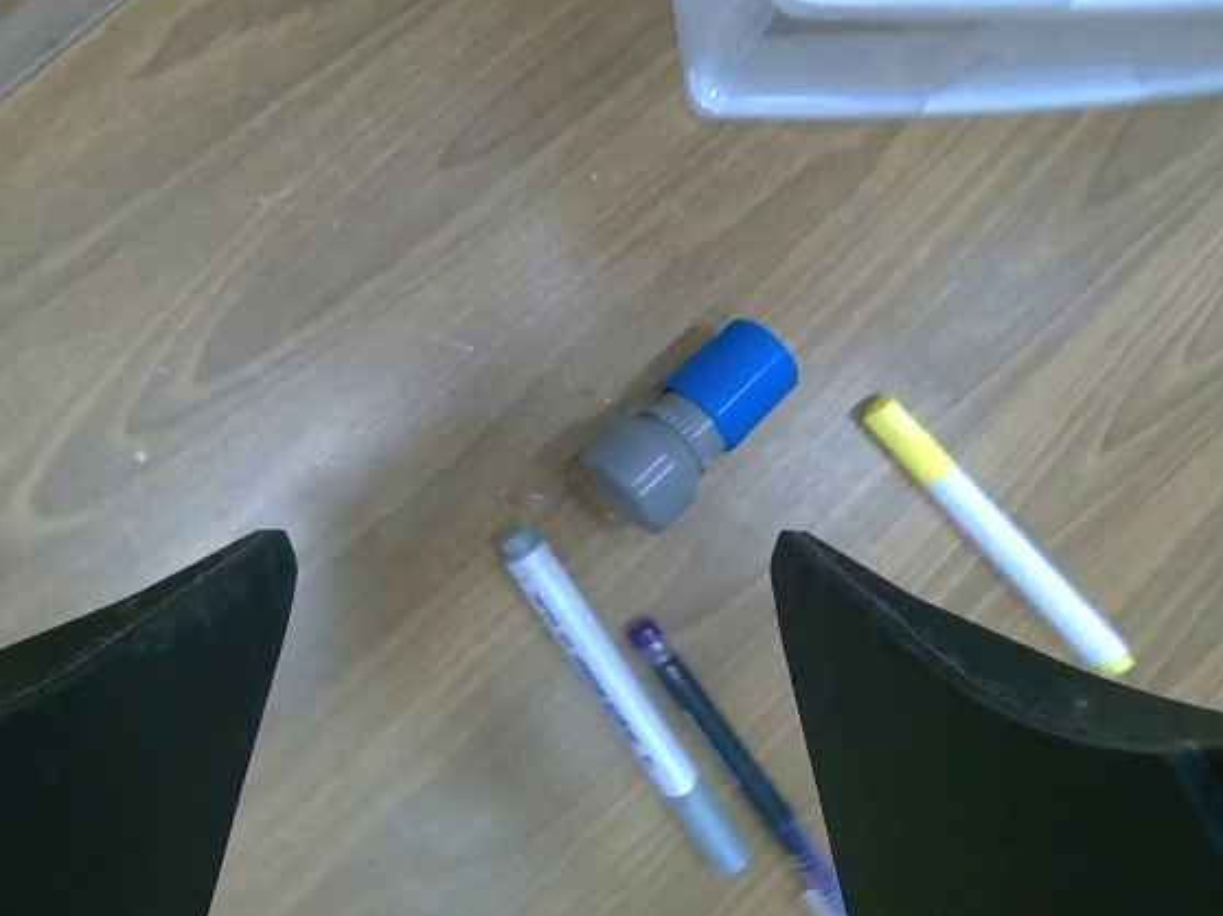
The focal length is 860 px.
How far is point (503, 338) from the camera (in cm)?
26.0
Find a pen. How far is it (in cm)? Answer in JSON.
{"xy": [533, 566], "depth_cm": 24.9}
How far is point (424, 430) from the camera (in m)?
0.256
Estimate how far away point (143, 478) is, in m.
0.243
